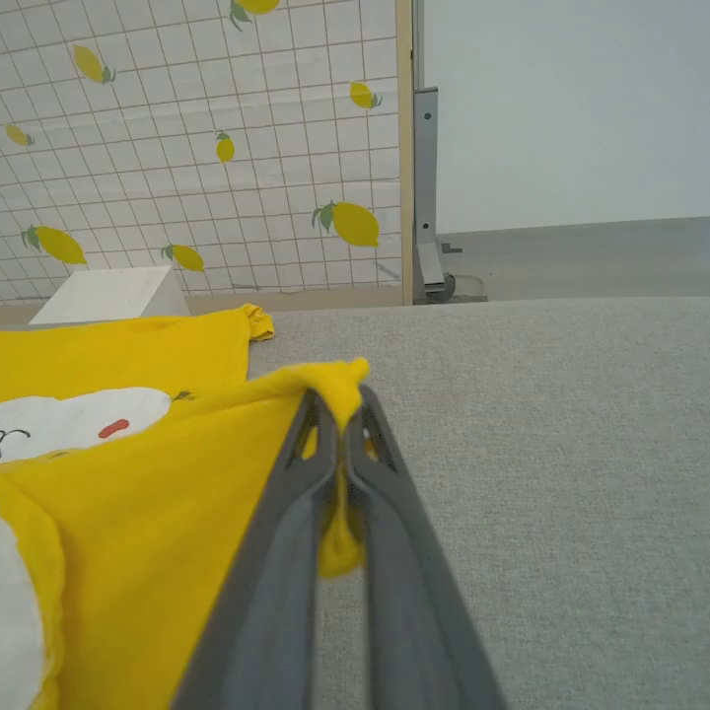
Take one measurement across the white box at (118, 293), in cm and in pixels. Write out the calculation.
True size ~ 24.9 cm
Opposite edges: (49, 299), (179, 289)
Apparent size = sqrt((179 - 49)**2 + (299 - 289)**2) = 130 px
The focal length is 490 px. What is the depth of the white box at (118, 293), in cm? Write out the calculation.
Distance = focal length * true size / apparent size = 490 * 24.9 / 130 = 93.9 cm
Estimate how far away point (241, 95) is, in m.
0.737
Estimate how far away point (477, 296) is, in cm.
97.2
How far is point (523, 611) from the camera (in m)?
0.215
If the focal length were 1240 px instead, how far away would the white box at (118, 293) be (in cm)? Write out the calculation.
Distance = focal length * true size / apparent size = 1240 * 24.9 / 130 = 237.5 cm
